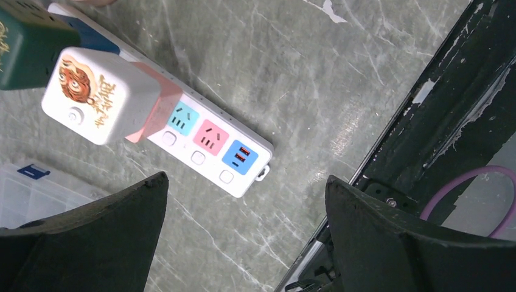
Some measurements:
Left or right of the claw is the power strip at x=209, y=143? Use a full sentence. For alignment with the power strip at x=209, y=143, the direction of travel is left.
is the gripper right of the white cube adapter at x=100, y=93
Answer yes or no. Yes
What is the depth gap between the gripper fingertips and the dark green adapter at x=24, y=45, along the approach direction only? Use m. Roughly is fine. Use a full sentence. Only counting the approach direction, the dark green adapter at x=24, y=45 is forward of the fingertip plane by 0.09 metres.
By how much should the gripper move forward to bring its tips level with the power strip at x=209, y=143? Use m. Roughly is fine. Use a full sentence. The approach depth from the fingertips to the power strip at x=209, y=143 is about 0.12 metres.
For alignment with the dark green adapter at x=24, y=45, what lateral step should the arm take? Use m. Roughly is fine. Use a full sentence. Lining my fingers up with the dark green adapter at x=24, y=45 takes a sideways move of 0.16 metres left.
